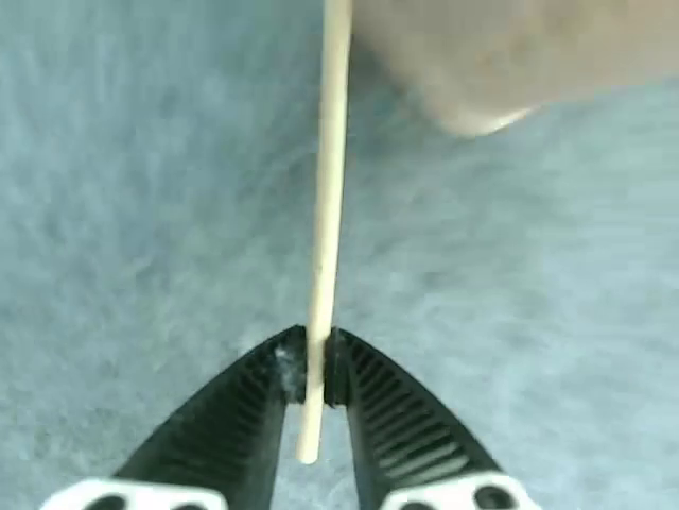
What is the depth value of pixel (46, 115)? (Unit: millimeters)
150 mm
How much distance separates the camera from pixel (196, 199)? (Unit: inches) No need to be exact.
6 in
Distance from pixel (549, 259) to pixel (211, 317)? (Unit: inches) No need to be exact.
5 in
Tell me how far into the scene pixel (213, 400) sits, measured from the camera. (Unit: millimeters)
97 mm
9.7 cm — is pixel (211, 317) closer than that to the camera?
no
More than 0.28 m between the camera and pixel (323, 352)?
no
